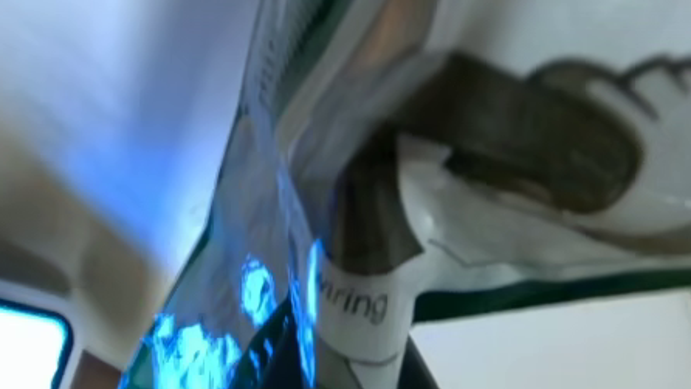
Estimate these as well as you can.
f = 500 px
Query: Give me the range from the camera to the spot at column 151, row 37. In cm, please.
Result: 18.2 centimetres or so.
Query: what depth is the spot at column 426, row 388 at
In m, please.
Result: Around 0.067 metres.
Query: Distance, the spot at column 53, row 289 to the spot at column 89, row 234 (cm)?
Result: The distance is about 6.2 centimetres.
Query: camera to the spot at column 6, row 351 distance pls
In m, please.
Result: Maybe 0.225 metres.
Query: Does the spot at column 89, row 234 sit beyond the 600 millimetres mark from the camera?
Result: nope
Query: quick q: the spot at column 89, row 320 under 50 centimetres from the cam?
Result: yep
